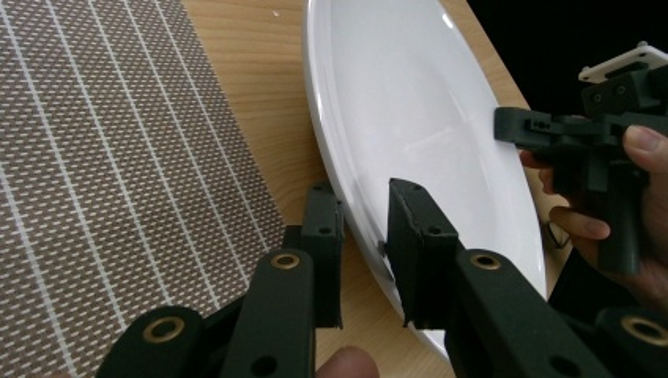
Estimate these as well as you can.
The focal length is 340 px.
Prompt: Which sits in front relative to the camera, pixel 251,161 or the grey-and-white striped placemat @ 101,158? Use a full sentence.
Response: Between pixel 251,161 and the grey-and-white striped placemat @ 101,158, the one more in the foreground is the grey-and-white striped placemat @ 101,158.

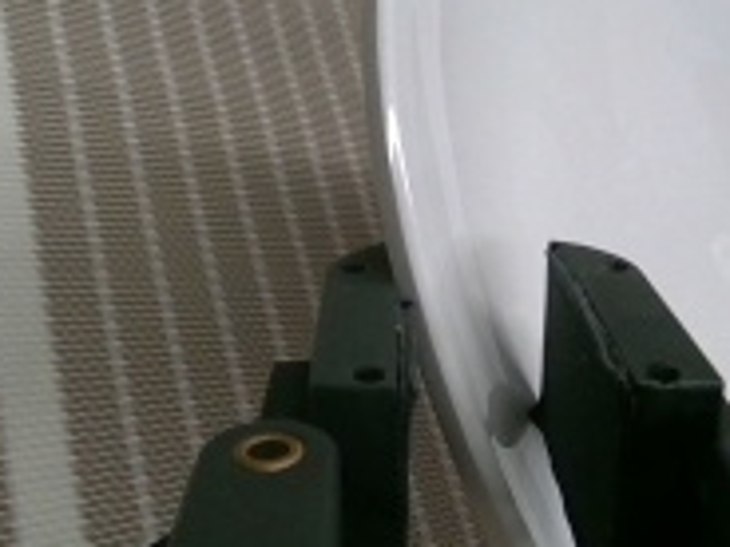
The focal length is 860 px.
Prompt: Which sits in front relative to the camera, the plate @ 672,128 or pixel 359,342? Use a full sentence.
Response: Between the plate @ 672,128 and pixel 359,342, the one more in the foreground is pixel 359,342.

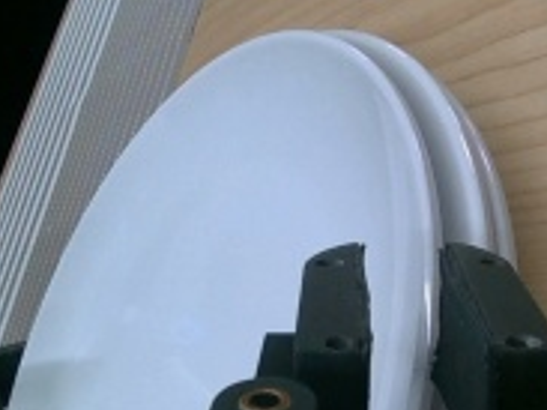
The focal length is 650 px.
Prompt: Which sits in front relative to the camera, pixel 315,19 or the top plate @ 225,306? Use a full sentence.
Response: Between pixel 315,19 and the top plate @ 225,306, the one more in the foreground is the top plate @ 225,306.

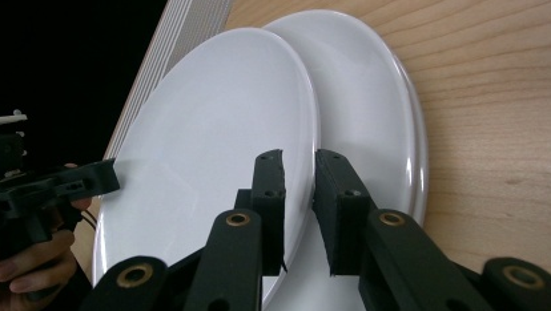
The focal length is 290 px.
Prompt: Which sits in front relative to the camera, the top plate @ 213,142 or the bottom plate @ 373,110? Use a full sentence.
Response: Between the top plate @ 213,142 and the bottom plate @ 373,110, the one more in the foreground is the bottom plate.

